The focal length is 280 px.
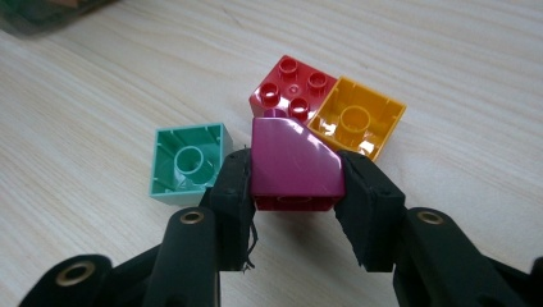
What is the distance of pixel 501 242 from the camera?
0.116 metres

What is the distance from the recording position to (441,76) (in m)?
0.149

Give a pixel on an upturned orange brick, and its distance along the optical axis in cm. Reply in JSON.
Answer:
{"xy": [357, 115], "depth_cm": 12.4}

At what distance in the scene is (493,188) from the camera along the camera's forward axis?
0.409ft

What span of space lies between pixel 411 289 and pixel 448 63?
0.441 ft

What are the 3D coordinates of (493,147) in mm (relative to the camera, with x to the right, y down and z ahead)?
(106, -3, 131)

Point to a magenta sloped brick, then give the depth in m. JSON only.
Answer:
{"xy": [291, 164], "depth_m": 0.087}

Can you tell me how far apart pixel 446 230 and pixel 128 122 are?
0.518 ft

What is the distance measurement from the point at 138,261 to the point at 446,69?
168 mm

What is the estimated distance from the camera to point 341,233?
0.408 ft

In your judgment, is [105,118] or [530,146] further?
[105,118]

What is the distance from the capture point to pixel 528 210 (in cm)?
12.0

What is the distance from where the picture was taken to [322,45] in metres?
0.164

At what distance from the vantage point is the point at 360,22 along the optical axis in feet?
0.551

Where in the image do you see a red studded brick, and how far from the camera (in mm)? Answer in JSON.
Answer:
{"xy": [291, 90], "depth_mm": 131}

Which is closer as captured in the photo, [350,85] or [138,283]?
[138,283]

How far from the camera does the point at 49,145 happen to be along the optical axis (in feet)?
0.518

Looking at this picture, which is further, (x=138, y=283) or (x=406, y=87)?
(x=406, y=87)

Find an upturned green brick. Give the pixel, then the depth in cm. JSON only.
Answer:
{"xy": [188, 159], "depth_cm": 11.1}

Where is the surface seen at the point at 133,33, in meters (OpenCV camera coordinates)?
(-0.091, -0.079, 0.184)

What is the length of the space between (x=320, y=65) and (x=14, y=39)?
212 millimetres
